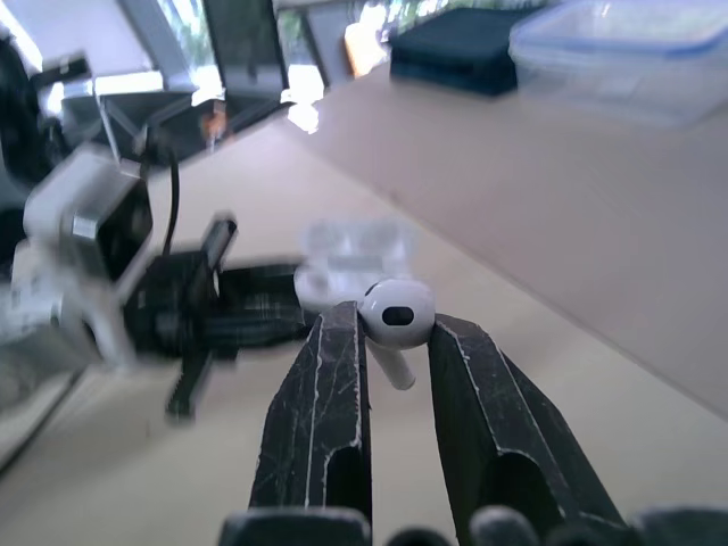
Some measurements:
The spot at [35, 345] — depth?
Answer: 25.2 centimetres
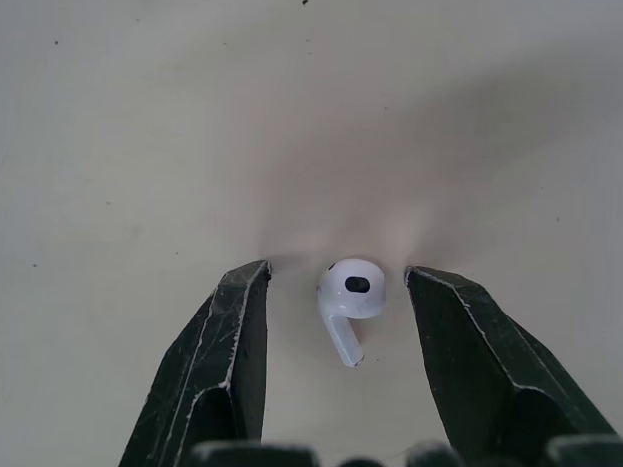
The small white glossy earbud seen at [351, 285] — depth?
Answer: 10.3 centimetres
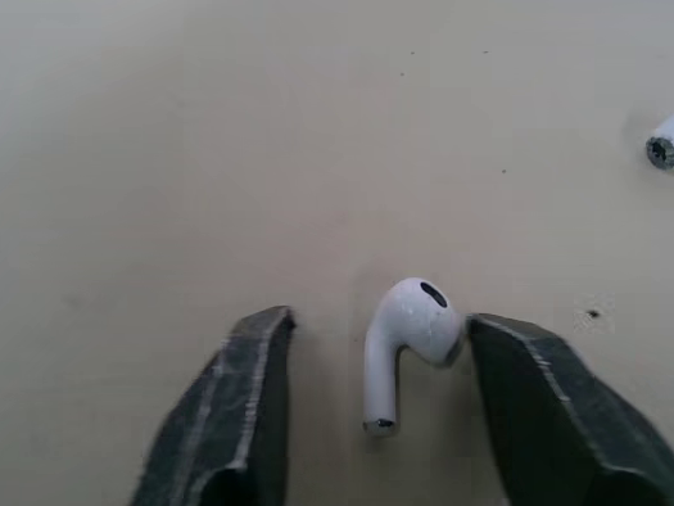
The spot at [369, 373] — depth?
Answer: 9.6 centimetres
